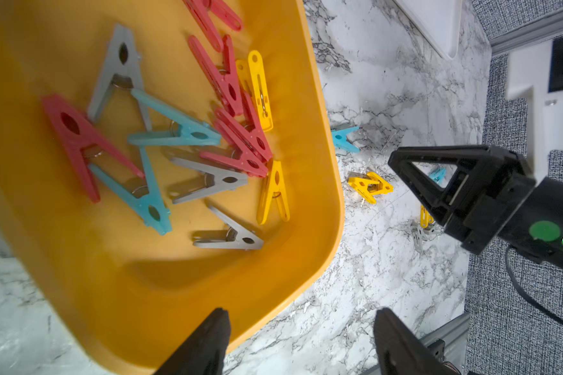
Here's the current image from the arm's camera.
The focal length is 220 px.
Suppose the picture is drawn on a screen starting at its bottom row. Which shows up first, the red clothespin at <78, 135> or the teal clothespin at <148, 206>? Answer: the teal clothespin
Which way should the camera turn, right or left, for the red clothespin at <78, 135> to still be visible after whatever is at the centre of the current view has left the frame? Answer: left
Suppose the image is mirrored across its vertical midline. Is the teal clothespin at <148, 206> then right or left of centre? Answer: right
